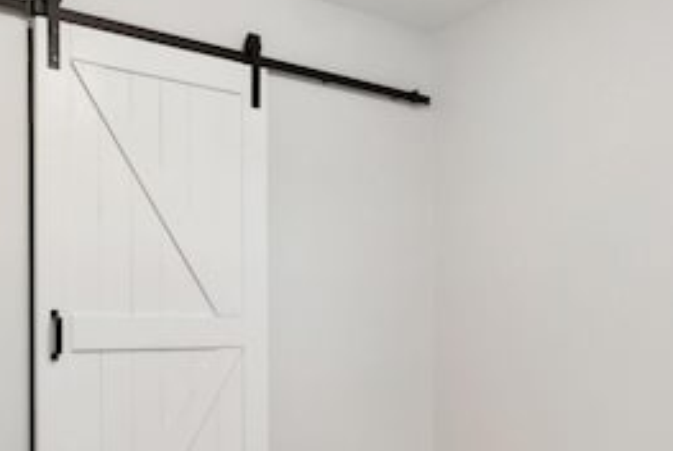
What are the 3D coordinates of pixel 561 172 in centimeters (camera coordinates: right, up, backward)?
(88, 19, -320)

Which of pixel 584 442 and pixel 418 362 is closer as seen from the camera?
pixel 584 442

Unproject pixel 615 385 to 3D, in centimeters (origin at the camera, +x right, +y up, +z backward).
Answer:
(103, -63, -294)

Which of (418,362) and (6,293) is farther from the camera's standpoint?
(418,362)

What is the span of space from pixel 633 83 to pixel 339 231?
124 cm

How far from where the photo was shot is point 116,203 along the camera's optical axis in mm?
2501

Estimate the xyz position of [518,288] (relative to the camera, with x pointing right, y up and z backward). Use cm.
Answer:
(75, -29, -330)

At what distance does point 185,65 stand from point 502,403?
199cm

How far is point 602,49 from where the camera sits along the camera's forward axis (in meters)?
3.13

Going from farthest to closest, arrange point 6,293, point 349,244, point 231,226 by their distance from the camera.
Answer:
point 349,244
point 231,226
point 6,293

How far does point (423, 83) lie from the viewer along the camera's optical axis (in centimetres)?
374

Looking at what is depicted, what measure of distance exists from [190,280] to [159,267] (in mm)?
139

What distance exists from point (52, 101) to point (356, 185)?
58.4 inches

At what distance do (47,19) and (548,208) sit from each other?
212 cm

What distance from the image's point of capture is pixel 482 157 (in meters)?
3.51

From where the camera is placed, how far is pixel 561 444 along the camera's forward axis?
308 centimetres

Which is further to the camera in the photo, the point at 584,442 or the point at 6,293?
the point at 584,442

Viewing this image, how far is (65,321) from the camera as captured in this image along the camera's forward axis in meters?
2.31

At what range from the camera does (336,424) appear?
10.5 feet

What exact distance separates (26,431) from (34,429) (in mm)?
33

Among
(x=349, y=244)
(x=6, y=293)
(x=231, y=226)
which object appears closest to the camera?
(x=6, y=293)

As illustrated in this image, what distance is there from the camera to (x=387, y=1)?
3423mm

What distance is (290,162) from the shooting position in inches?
124
